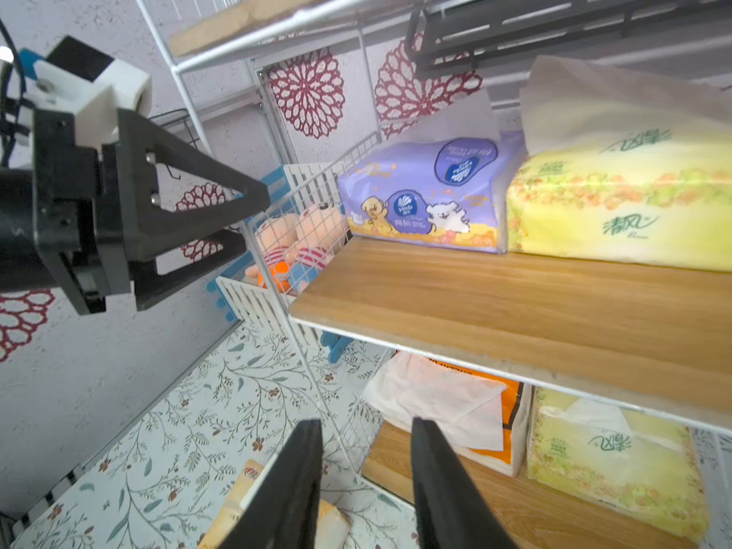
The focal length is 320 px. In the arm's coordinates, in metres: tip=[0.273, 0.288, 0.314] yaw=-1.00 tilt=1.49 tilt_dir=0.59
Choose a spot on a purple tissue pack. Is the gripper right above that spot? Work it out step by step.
Purple tissue pack: pixel (424, 193)
Where the gripper would land: (401, 519)
Offset right in the image ≈ 0.043 m
Offset up in the image ≈ 0.169 m
Image right, in the arm's axes = (cos(yaw), sin(yaw)) = (cos(-1.00), sin(-1.00)) = (0.540, -0.841)
Image up, in the arm's axes = (-sin(yaw), cos(yaw)) = (0.841, 0.540)
Move = offset right × image right + offset up × image up = 0.043 × (0.540, -0.841) + 0.169 × (0.841, 0.540) = (0.165, 0.055) m
Goal = tip + move = (0.273, 0.288) + (0.165, 0.055) = (0.438, 0.343) m
Length of the move = √(0.165² + 0.055²) = 0.174 m
Lined up (within 0.02 m)? 0.174 ≥ 0.02, so no
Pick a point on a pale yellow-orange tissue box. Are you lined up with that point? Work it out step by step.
Pale yellow-orange tissue box: pixel (611, 455)
Where the gripper would land: (401, 519)
Offset right in the image ≈ 0.163 m
Offset up in the image ≈ 0.110 m
Image right, in the arm's axes = (cos(yaw), sin(yaw)) = (cos(-1.00), sin(-1.00)) = (0.540, -0.841)
Image up, in the arm's axes = (-sin(yaw), cos(yaw)) = (0.841, 0.540)
Move = offset right × image right + offset up × image up = 0.163 × (0.540, -0.841) + 0.110 × (0.841, 0.540) = (0.181, -0.078) m
Goal = tip + move = (0.273, 0.288) + (0.181, -0.078) = (0.454, 0.210) m
Length of the move = √(0.181² + (-0.078)²) = 0.197 m
Lined up (within 0.02 m)? 0.197 ≥ 0.02, so no
